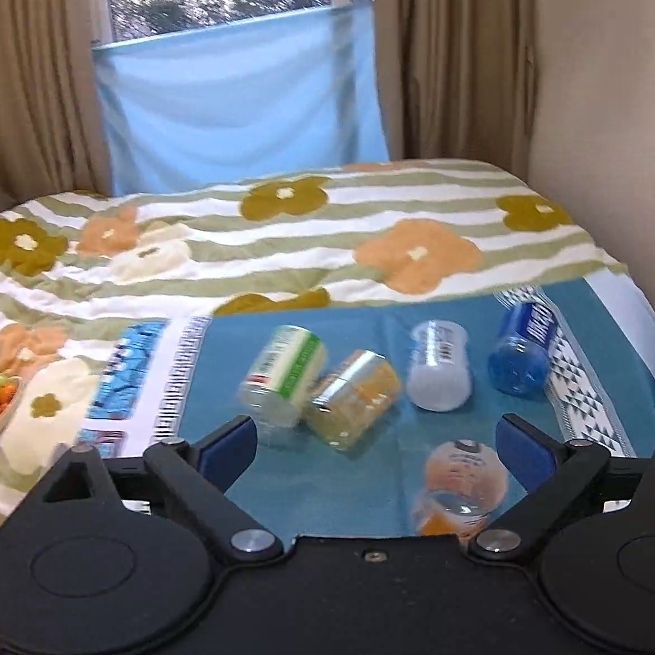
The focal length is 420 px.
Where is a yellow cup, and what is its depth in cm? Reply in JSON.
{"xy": [354, 402], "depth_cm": 35.0}
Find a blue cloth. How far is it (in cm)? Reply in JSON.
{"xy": [374, 486], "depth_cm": 34.5}
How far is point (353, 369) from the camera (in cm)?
37.0
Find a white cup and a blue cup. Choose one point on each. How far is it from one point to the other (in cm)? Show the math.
White cup: at (436, 366), depth ≈ 37.1 cm
Blue cup: at (521, 355), depth ≈ 38.5 cm
Difference across the image ≈ 8.7 cm
Depth difference = 38.5 − 37.1 = 1.4 cm
Distance = √(difference across the image² + depth difference²) = √(8.7² + 1.4²) = 8.8 cm
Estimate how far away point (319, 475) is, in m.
0.35
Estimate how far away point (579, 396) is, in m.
0.41
